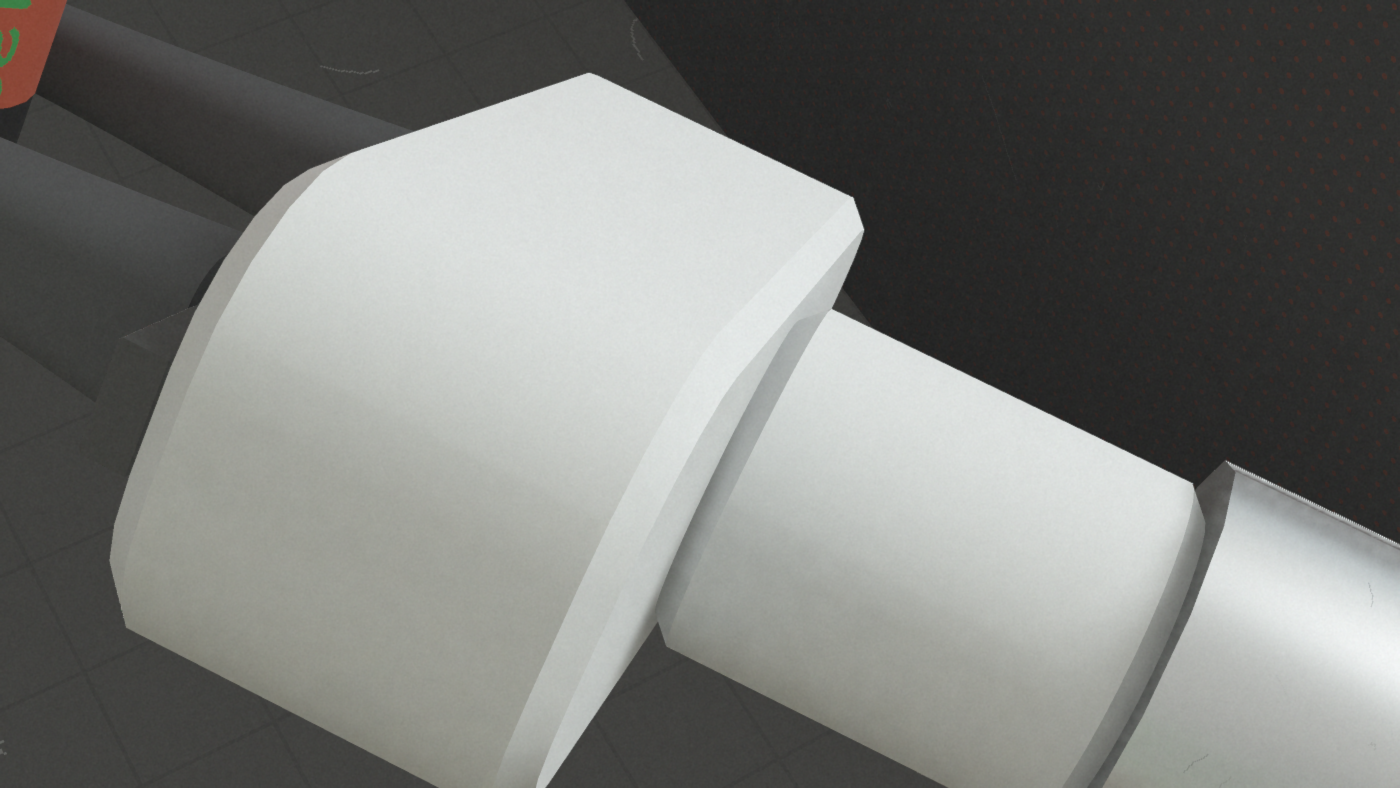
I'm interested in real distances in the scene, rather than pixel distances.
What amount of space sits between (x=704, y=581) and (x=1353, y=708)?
0.238 feet

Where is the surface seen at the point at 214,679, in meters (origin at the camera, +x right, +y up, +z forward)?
(-0.139, -0.082, 0.635)

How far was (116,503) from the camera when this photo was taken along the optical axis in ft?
2.17

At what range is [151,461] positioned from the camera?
210 millimetres

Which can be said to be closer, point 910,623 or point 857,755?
point 910,623

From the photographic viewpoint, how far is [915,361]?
262 millimetres

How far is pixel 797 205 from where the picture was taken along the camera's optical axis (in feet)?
0.95

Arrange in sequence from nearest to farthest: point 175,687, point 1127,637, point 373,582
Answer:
1. point 373,582
2. point 1127,637
3. point 175,687

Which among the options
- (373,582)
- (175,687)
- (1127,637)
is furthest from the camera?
(175,687)

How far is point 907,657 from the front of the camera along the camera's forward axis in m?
0.25

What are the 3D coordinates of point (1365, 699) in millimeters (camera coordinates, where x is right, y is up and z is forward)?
(72, -33, 239)

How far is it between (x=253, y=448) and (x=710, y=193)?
8.6 centimetres

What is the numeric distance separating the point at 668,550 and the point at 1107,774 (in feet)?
0.18

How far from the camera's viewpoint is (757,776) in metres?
0.63

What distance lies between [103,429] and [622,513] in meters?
0.05

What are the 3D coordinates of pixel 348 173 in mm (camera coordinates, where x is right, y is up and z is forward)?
(-34, 22, 217)

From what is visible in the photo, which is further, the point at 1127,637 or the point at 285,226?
the point at 1127,637

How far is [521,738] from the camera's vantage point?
0.21m

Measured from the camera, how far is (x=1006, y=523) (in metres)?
0.25

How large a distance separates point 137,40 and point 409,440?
0.13 m

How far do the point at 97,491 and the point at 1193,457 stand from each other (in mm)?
511

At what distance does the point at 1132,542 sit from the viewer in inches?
9.80
